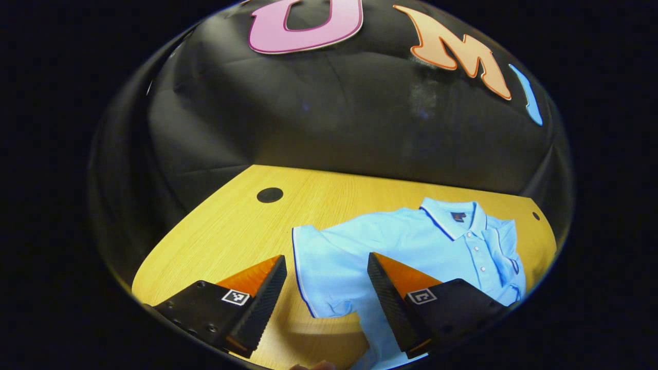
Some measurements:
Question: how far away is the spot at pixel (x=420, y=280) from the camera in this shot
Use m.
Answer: 0.085 meters

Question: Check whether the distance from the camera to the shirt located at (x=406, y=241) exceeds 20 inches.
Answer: no

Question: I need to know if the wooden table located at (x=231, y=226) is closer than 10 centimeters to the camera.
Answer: no

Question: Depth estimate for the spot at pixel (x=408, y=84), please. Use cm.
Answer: 22.8 centimeters

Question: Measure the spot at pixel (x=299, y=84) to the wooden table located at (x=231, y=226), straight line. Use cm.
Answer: 31.4 centimeters

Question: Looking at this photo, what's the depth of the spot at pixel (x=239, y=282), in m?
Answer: 0.084 meters

